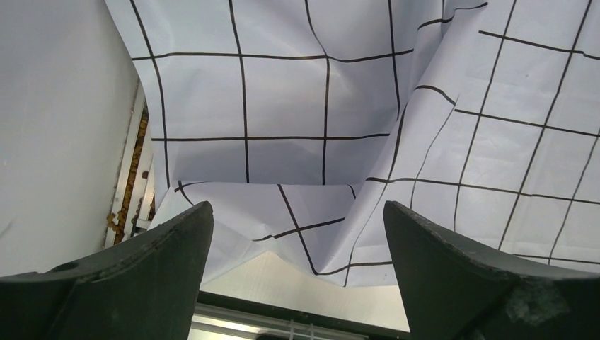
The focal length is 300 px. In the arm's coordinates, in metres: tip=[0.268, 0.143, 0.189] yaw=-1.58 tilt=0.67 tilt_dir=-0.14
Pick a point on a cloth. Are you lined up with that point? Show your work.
Cloth: at (283, 93)
Where the gripper would land if lowered straight down: (282, 152)
Error right in the picture: about 0.001 m
Error up in the picture: about 0.060 m
Picture right, in the arm's axes = (cos(yaw), sin(yaw)) = (cos(-1.58), sin(-1.58)) = (-0.009, -1.000)
Picture up, in the arm's axes = (-sin(yaw), cos(yaw)) = (1.000, -0.009)
Move = error right * picture right + error up * picture up = 0.001 * (-0.009, -1.000) + 0.060 * (1.000, -0.009) = (0.060, -0.002) m
Target = tip + move = (0.268, 0.143) + (0.060, -0.002) = (0.328, 0.141) m
Distance to move = sqrt(0.060^2 + (-0.002)^2) = 0.060 m
Lined up (within 0.02 m)? 0.060 >= 0.02, so no
